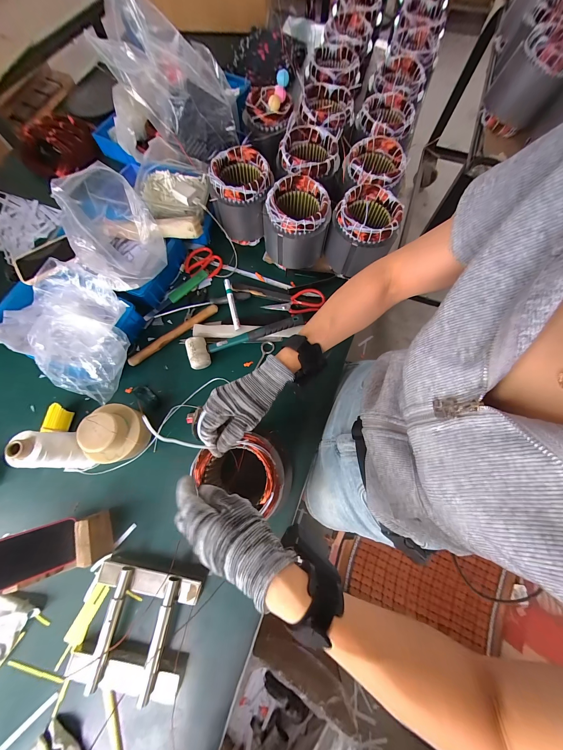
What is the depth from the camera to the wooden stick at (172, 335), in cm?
64.5
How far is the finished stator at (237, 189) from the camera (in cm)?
66.2
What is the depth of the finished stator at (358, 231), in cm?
64.3
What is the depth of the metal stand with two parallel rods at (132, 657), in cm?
47.2
